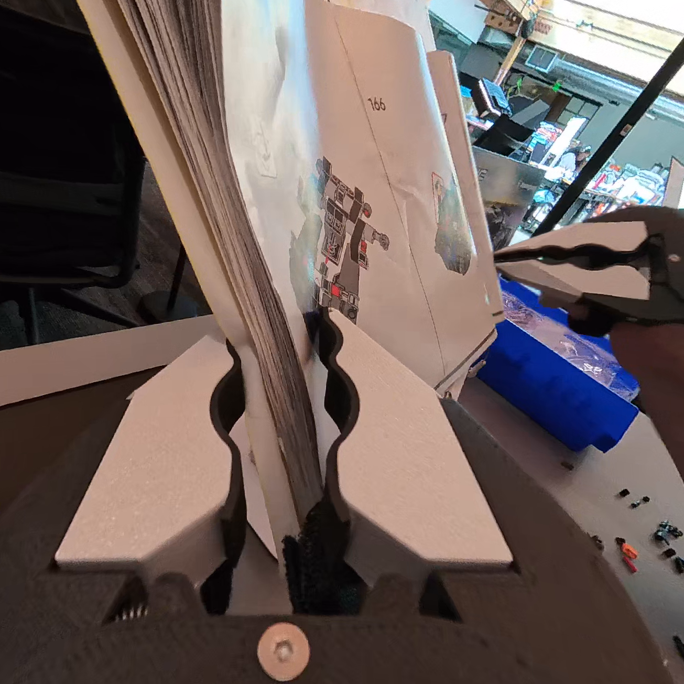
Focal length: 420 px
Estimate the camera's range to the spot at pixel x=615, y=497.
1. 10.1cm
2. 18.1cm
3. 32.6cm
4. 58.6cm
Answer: 4
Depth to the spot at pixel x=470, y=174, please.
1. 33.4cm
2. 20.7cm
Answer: 1
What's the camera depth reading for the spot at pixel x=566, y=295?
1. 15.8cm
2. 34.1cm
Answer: 2
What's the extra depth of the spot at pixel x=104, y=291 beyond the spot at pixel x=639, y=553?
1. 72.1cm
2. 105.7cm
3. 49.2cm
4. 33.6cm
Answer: 2
